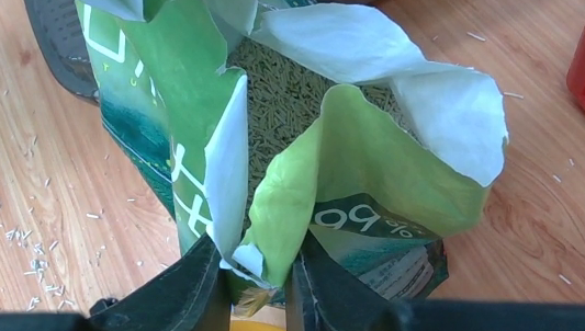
How much deeper does the spot at pixel (x=10, y=53) sit in the image than the spot at pixel (x=447, y=103), in centimeters? The gap is 30.6 centimetres.
What depth does the camera see the spot at pixel (x=428, y=274) at, in centimeters? 26.6 centimetres, roughly.
What's the camera's distance to the spot at pixel (x=518, y=38), in centimeters? It's about 33.6 centimetres away.
